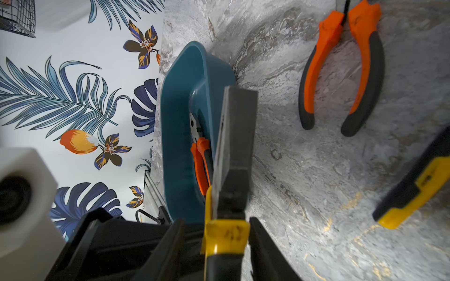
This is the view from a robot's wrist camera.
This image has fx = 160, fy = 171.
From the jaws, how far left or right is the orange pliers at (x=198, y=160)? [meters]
left by 0.039 m

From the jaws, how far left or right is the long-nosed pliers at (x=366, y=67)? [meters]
right by 0.105 m

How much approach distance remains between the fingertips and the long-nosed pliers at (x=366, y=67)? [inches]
2.3 in

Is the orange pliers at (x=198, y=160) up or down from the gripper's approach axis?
down

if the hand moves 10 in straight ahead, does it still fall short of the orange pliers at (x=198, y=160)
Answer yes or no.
no

